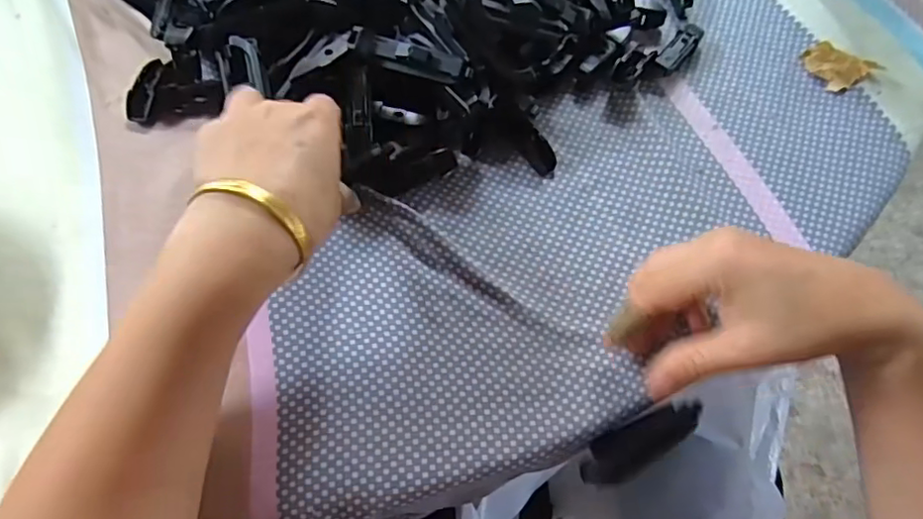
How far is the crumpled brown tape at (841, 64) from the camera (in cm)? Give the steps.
Endpoints: (805, 49), (872, 78)
Physical size ≈ 5.0 cm
Size in the image = √((872 − 805)² + (78 − 49)²) = 73 px
Focal length ≈ 570 px
Depth = focal length × physical size / size in the image = 570 × 5.0 / 73 = 39.0 cm
